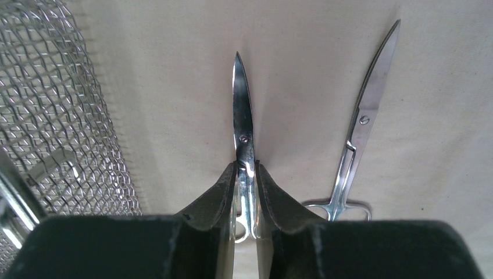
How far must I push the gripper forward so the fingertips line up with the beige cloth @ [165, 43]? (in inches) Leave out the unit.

1.0

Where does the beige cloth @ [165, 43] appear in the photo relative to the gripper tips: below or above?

above

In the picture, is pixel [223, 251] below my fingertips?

yes

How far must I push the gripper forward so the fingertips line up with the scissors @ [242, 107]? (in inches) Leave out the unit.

0.6

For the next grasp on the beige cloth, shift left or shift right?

left

